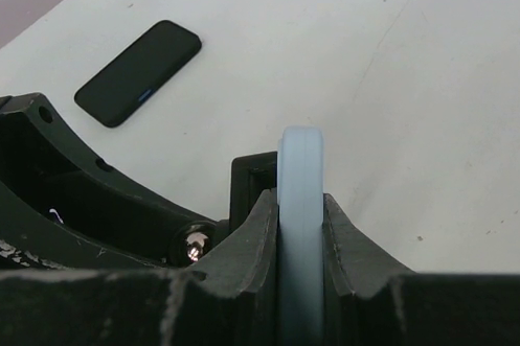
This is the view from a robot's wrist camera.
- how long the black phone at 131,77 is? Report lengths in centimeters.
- around 15.2 centimeters
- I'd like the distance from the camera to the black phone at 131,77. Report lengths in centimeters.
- around 47.6 centimeters
